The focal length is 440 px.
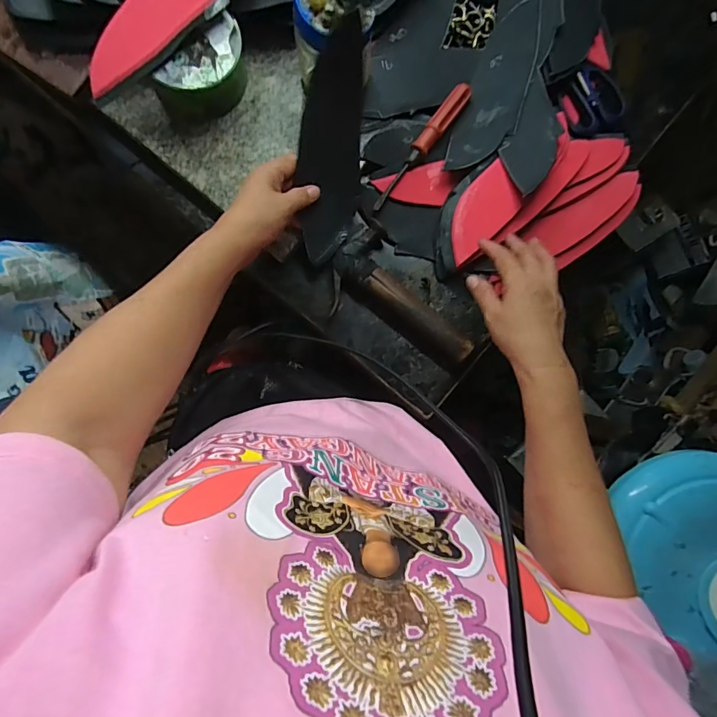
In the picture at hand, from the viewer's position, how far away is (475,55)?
50.9cm

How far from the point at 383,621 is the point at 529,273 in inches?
13.24

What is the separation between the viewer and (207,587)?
0.573ft

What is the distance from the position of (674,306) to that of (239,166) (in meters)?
1.326

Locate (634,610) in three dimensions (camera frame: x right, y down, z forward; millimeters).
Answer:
(186, 170, 293)

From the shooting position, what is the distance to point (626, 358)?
1140 millimetres

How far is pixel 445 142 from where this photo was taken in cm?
50.2

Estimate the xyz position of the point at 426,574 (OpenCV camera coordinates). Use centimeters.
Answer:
(3.5, 11.2, 22.6)

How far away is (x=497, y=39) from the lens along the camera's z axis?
50.8 cm

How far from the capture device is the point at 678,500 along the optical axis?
21.76 inches

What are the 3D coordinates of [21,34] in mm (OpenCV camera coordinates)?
(-343, -330, 443)

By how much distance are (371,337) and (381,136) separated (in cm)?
22.9

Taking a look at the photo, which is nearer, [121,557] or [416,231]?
[121,557]

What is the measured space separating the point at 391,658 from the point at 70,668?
118mm

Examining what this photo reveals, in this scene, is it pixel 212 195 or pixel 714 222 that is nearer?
pixel 212 195

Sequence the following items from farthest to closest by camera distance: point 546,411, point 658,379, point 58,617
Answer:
point 658,379
point 546,411
point 58,617

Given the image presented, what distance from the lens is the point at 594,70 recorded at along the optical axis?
52.9 centimetres

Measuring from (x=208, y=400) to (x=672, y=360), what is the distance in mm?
1100

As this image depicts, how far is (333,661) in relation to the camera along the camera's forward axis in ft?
0.570

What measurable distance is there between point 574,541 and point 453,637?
7.14 inches

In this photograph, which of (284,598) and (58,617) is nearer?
(58,617)

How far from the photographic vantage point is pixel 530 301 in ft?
1.313

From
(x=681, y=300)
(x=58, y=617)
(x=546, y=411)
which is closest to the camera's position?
(x=58, y=617)
